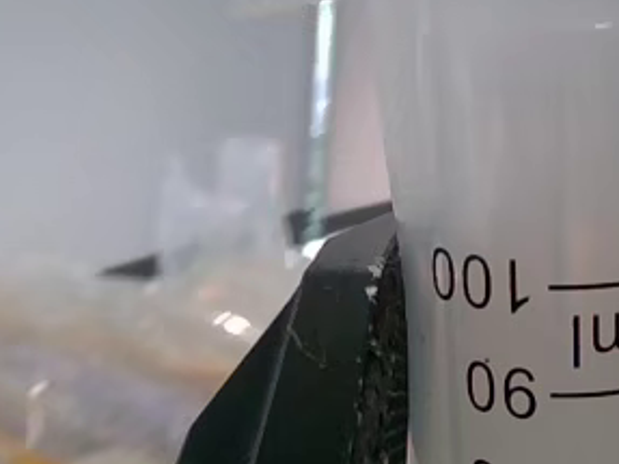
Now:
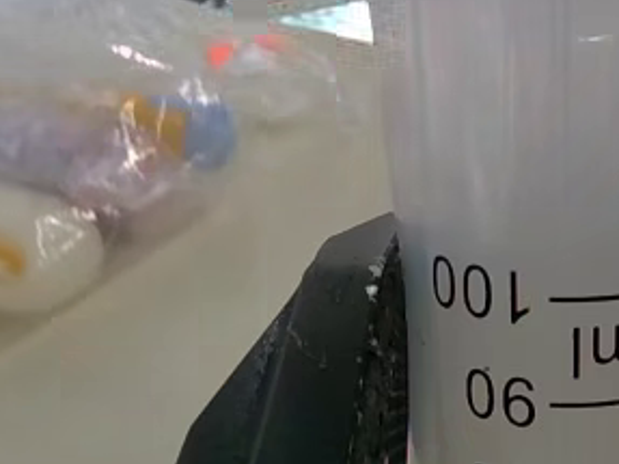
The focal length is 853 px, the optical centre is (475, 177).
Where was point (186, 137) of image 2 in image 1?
hidden
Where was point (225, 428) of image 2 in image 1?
on the gripper
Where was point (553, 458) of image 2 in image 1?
moved
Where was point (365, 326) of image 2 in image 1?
on the gripper
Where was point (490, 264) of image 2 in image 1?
moved
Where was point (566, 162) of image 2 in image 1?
moved
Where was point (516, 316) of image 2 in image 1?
moved
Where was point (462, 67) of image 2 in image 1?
moved
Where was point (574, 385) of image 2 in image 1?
moved
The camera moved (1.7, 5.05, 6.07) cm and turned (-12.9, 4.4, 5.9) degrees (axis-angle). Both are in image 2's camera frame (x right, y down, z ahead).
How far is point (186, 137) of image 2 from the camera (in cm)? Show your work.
Match in image 1: hidden, so can't triangulate
Estimated depth ≈ 35.9 cm
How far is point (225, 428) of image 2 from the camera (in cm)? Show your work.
Match in image 1: it moves with the camera, so can't triangulate
Estimated depth ≈ 6.4 cm
